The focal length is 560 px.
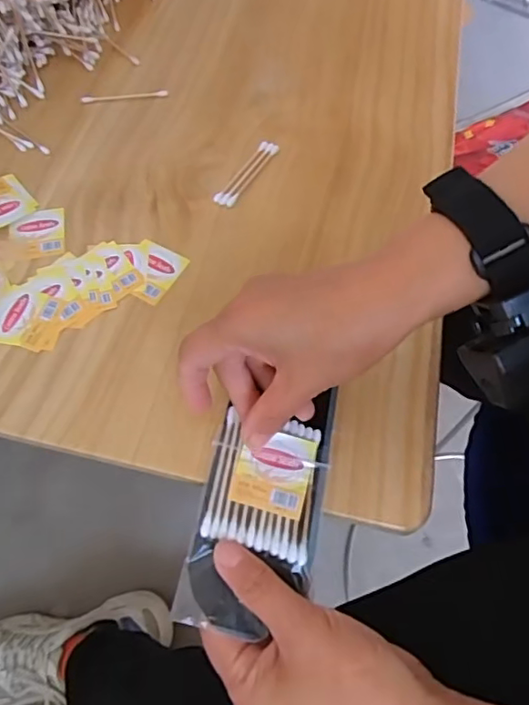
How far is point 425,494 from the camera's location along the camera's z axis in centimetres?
31.3

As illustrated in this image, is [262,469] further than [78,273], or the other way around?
[78,273]

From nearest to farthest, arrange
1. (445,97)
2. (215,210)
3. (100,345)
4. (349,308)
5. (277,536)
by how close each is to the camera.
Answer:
1. (349,308)
2. (277,536)
3. (100,345)
4. (215,210)
5. (445,97)

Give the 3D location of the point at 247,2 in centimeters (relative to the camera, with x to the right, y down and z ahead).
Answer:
(-1.7, -34.7, 53.5)

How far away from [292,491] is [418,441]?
0.255ft

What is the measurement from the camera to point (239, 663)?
267 millimetres

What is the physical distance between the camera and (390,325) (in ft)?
0.836

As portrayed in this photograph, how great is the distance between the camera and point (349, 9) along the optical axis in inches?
20.86

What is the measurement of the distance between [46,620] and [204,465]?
1.779ft

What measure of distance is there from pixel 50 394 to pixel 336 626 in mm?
203

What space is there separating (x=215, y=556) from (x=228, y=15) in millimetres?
492

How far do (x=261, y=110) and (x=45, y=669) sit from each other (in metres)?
0.636

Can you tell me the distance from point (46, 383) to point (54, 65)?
32.0cm

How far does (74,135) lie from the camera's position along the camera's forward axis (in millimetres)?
444

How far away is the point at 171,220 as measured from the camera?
40.0 cm

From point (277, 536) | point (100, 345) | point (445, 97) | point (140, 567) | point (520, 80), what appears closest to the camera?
point (277, 536)

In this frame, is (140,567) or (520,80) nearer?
(140,567)

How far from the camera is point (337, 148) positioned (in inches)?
17.26

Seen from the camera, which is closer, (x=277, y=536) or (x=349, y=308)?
(x=349, y=308)

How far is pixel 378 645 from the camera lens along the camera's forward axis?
9.99 inches

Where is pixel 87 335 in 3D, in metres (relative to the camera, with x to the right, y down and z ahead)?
(-0.113, -0.011, 0.355)

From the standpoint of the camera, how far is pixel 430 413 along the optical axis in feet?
1.084

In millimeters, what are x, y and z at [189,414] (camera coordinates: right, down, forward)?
(-44, 36, 329)
